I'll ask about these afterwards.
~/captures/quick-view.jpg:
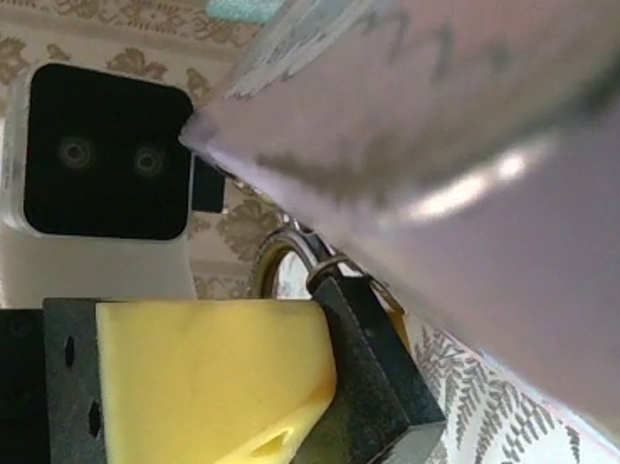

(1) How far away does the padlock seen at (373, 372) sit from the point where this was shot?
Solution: 91 mm
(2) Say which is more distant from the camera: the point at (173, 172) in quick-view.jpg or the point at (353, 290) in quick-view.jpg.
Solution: The point at (173, 172) in quick-view.jpg
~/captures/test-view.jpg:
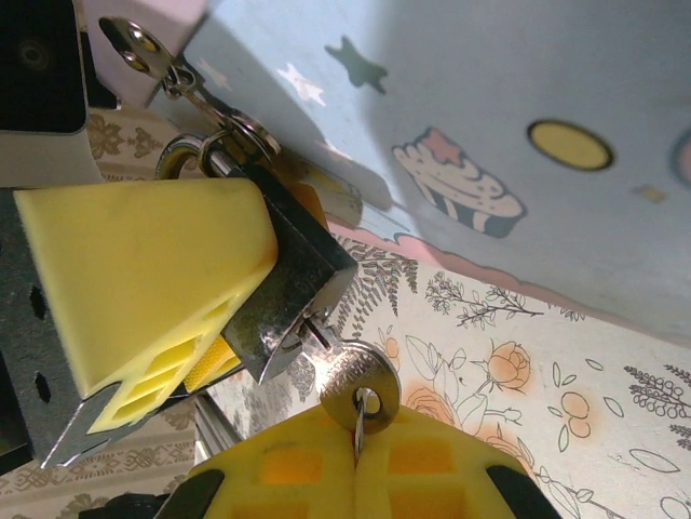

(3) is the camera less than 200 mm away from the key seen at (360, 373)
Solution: Yes
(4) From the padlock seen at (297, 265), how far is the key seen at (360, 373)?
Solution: 22 mm
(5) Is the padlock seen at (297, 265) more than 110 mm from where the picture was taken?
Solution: No
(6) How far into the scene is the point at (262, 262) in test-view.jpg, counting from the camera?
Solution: 68 mm
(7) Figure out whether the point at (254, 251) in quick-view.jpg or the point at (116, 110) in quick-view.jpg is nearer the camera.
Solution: The point at (116, 110) in quick-view.jpg
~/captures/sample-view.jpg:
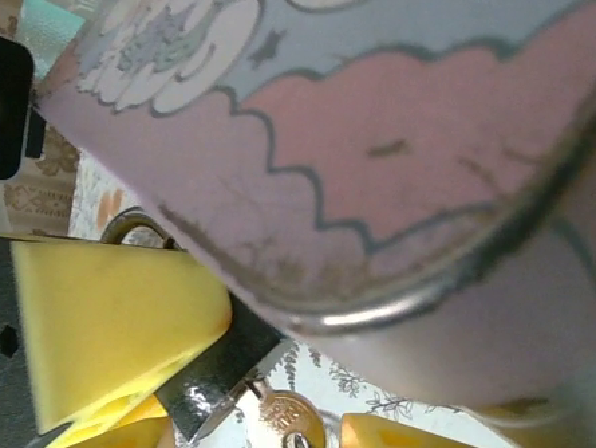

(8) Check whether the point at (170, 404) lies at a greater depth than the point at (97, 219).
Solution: No
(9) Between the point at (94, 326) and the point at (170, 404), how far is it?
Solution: 26 mm
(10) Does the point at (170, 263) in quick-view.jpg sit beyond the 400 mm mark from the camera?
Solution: No
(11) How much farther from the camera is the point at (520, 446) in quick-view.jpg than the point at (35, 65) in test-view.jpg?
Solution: 118 mm
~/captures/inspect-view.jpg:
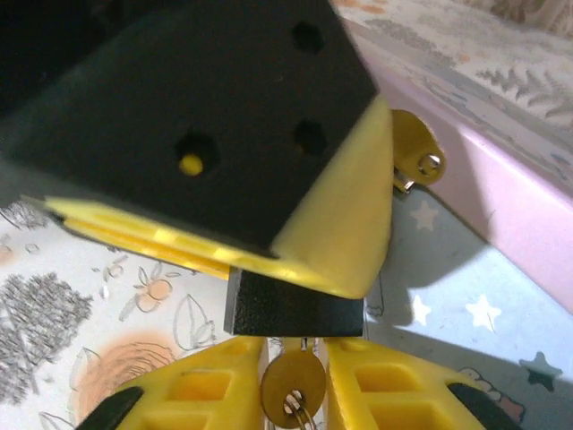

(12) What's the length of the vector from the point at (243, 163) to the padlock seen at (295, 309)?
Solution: 37 mm
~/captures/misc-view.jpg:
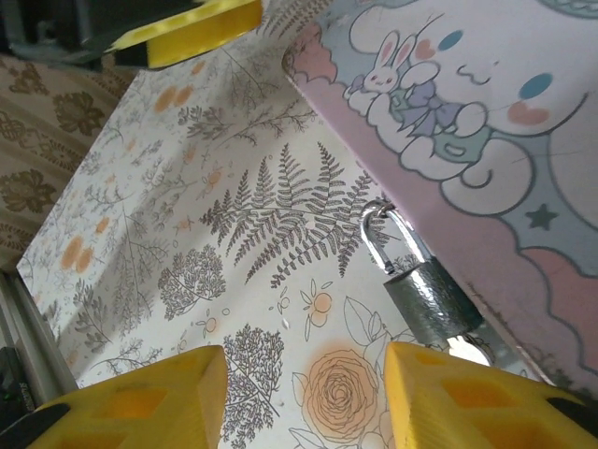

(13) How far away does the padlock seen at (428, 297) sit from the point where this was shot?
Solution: 132 mm
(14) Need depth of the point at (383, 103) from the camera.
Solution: 119 mm
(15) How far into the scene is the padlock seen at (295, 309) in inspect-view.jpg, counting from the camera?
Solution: 71 mm
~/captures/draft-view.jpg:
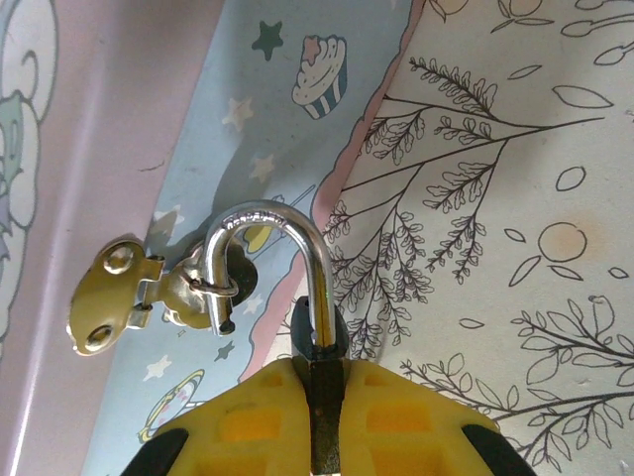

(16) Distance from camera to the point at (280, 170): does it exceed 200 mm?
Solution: No
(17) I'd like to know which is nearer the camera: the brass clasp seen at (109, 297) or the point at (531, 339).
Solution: The brass clasp seen at (109, 297)
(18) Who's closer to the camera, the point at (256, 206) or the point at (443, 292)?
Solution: The point at (256, 206)
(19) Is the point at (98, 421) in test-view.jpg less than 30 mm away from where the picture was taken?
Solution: No
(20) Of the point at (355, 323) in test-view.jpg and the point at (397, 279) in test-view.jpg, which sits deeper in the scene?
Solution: The point at (355, 323) in test-view.jpg
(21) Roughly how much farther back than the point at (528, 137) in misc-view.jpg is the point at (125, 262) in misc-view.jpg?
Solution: 234 mm
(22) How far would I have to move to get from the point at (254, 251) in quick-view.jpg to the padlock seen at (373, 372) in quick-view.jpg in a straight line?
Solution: 650 mm
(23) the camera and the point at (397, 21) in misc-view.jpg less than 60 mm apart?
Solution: No
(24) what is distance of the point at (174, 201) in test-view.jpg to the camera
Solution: 65 mm
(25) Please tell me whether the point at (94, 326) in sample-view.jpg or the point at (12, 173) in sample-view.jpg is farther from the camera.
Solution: The point at (12, 173) in sample-view.jpg
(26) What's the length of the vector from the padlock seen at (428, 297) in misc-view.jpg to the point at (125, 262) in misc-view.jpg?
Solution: 277 mm
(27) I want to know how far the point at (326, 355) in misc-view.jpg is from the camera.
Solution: 175 mm
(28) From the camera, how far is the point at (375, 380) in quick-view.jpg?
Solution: 90 mm
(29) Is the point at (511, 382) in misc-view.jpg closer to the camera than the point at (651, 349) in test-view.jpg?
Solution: Yes
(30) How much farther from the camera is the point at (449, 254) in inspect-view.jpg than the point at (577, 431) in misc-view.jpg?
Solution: 31 mm
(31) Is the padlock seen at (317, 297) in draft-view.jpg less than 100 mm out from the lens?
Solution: Yes
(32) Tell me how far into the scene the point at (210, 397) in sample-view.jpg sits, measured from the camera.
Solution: 101 mm
